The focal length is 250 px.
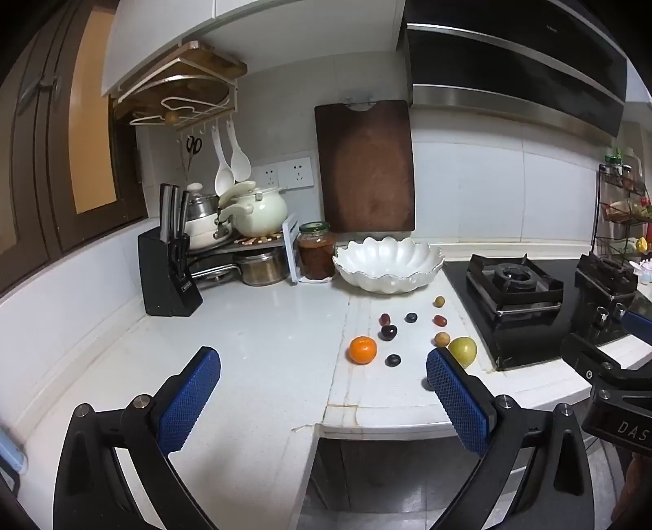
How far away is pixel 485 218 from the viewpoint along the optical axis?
65.9cm

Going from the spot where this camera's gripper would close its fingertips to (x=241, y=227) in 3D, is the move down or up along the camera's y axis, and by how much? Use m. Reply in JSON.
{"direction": "up", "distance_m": 0.168}

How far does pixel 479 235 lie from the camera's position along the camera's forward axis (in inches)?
27.03

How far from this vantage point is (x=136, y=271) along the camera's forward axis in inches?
23.19

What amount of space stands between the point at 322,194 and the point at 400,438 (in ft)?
2.08

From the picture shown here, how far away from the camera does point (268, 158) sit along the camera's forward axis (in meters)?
0.71

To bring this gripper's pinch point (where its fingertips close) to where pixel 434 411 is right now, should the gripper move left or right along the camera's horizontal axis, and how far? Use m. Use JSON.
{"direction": "right", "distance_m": 0.146}

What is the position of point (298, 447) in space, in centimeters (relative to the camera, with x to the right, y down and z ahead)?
(-3.0, 20.7, 25.3)

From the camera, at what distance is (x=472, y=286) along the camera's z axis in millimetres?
536

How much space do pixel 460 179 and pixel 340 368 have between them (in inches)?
24.90

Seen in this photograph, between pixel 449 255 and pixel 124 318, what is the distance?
0.98m

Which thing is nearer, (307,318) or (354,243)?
(307,318)

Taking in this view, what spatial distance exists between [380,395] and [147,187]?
0.87 metres

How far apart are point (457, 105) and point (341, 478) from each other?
2.973ft

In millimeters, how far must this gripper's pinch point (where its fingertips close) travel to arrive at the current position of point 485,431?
92

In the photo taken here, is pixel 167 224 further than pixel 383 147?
No

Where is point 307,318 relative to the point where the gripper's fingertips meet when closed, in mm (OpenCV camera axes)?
(-31, 53, 390)

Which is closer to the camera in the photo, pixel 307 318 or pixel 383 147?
pixel 307 318

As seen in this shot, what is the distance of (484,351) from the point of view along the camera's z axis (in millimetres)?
345

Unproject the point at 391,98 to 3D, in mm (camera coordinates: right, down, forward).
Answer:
(196, -510, 565)

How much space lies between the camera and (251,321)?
0.53 meters

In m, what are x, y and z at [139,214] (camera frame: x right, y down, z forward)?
(-0.608, -0.205, 0.649)

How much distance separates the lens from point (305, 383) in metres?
0.35

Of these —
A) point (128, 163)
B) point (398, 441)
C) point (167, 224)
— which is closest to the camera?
point (398, 441)

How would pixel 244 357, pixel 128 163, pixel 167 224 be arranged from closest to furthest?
1. pixel 244 357
2. pixel 167 224
3. pixel 128 163

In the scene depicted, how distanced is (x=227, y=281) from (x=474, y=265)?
71.2cm

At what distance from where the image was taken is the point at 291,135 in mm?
665
